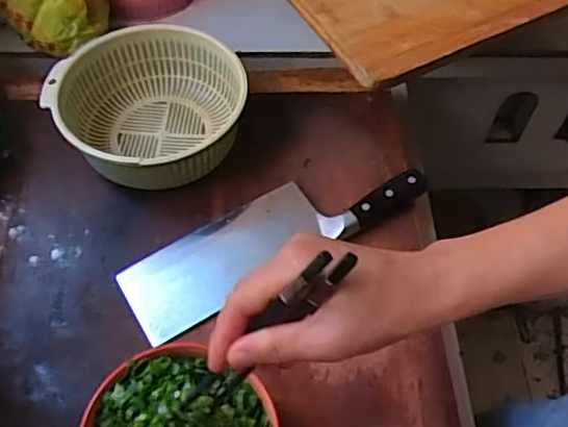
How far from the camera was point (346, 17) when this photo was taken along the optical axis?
0.601 m

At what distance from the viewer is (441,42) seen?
1.929ft

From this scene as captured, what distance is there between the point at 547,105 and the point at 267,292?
0.800 m

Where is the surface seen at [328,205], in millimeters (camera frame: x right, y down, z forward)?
(48, -8, 645)

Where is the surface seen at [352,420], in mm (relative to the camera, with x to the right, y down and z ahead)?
(59, 179, 514)

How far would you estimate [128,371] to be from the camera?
0.462m

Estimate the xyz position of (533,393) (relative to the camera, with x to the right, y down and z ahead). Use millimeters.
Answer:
(532, 383, 1267)

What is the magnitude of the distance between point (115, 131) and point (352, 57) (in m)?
0.283

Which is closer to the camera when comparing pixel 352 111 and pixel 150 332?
pixel 150 332

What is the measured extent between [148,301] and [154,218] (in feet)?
0.315

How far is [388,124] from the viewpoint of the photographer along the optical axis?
706 millimetres

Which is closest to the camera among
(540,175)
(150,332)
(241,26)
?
(150,332)

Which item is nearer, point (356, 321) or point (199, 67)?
point (356, 321)

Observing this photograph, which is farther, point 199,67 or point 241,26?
point 241,26

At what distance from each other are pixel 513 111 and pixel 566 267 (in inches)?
28.50

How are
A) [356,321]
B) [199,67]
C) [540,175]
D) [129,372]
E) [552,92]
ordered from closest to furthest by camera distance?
[356,321]
[129,372]
[199,67]
[552,92]
[540,175]

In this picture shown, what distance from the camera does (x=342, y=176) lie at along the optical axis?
2.160 feet

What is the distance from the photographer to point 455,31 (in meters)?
0.599

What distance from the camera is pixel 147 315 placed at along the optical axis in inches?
21.97

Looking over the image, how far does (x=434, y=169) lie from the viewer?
112.1cm

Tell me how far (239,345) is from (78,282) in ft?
1.006

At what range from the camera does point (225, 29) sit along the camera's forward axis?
0.841 m

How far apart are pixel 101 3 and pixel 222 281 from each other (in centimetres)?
40.2
